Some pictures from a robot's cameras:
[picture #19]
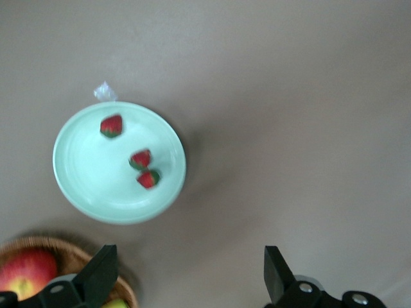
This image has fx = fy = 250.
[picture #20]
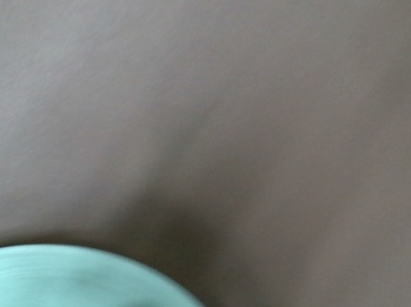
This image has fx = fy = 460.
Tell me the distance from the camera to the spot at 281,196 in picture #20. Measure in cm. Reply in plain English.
The z-distance from the camera to the spot at 281,196 in picture #20 is 23 cm.
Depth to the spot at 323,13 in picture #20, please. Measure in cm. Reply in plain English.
From where the picture was taken, the spot at 323,13 in picture #20 is about 23 cm away.
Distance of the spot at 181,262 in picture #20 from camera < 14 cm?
nope
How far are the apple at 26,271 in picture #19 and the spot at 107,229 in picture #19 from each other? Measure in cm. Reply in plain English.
The estimated distance from the spot at 107,229 in picture #19 to the apple at 26,271 in picture #19 is 12 cm.
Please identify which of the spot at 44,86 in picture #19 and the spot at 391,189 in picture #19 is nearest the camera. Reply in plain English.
Between the spot at 44,86 in picture #19 and the spot at 391,189 in picture #19, the one closer to the camera is the spot at 44,86 in picture #19.
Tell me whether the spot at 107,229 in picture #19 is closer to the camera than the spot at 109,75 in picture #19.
nope
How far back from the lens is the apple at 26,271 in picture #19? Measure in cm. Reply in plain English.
From the look of it, the apple at 26,271 in picture #19 is 37 cm from the camera.
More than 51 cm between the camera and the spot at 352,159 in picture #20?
nope
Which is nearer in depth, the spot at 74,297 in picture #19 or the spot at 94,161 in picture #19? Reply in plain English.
From the camera's viewpoint, the closer of the spot at 74,297 in picture #19 and the spot at 94,161 in picture #19 is the spot at 74,297 in picture #19.
